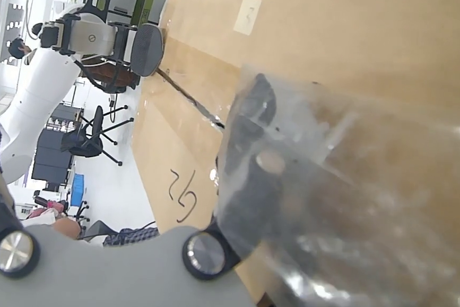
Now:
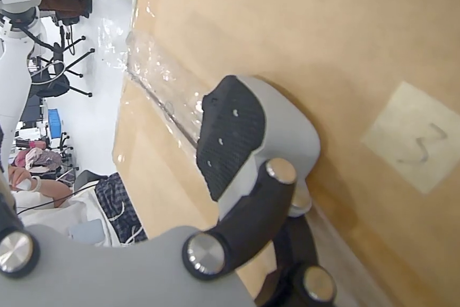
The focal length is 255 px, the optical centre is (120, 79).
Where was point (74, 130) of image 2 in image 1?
[95, 201]
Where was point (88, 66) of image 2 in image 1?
[124, 135]
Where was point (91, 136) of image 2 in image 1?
[110, 208]
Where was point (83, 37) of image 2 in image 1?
[125, 106]
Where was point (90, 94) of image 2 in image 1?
[121, 163]
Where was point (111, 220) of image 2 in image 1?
hidden
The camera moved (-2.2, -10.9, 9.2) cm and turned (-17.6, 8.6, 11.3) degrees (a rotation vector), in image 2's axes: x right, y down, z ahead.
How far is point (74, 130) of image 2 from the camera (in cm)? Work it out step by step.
Same point in image 1: (95, 201)
Lens distortion: small
Corrected for the turn = (95, 201) rotated by (17.6, -8.6, -11.3) degrees = (75, 122)
Parallax in y = 122 - 130 = -8 px, too small to triangulate
Depth: about 406.6 cm
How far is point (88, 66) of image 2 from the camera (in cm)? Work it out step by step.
Same point in image 1: (124, 135)
Lens distortion: small
Corrected for the turn = (124, 135) rotated by (17.6, -8.6, -11.3) degrees = (89, 58)
Parallax in y = 58 - 66 = -8 px, too small to triangulate
Depth: about 316.8 cm
